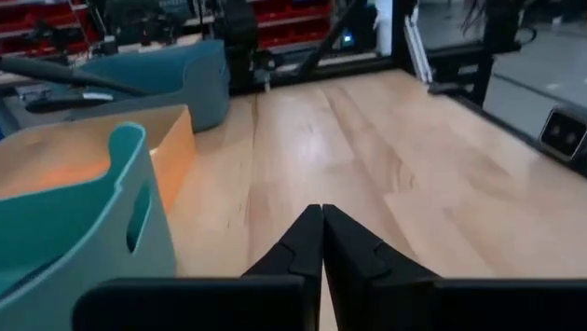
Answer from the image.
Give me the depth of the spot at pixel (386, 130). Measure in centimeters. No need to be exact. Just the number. 44
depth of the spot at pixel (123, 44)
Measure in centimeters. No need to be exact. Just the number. 230
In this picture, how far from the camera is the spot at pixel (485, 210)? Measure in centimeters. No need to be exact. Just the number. 28
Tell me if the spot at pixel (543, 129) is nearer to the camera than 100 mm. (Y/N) N
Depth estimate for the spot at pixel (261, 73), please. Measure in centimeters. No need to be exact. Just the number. 70
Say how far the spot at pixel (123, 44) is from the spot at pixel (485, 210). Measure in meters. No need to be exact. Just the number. 2.69
